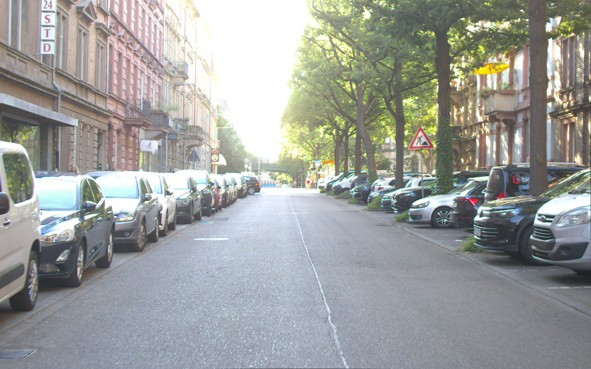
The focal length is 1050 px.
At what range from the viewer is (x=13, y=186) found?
10116 mm

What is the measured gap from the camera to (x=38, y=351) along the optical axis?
891 centimetres

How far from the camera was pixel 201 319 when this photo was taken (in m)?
10.7

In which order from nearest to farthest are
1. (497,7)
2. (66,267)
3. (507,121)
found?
(66,267) → (497,7) → (507,121)

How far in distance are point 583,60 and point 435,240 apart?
2150 centimetres

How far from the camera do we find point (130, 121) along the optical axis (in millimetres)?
52261

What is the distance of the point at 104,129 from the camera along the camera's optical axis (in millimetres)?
44218

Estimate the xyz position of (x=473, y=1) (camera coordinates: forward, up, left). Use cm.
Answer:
(2652, 447, -453)

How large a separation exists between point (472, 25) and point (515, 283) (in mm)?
19621

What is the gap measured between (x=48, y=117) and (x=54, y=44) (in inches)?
106

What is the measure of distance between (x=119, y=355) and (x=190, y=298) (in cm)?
381

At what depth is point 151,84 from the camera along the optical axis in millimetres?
60336

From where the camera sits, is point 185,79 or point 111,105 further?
point 185,79

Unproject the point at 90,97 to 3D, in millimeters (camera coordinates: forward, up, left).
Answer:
(39463, 3085, 7606)

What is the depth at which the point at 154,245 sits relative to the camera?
20752 millimetres

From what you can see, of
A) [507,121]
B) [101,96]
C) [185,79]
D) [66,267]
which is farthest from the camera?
[185,79]

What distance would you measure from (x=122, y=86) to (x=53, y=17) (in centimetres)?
1611

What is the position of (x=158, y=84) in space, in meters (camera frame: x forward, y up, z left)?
(63.11, 5.71, 8.09)

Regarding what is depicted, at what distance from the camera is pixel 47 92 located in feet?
112

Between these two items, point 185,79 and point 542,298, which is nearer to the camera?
point 542,298

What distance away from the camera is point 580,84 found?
43.7 m

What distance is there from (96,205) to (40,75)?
65.8ft

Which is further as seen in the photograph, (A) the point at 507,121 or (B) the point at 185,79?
(B) the point at 185,79
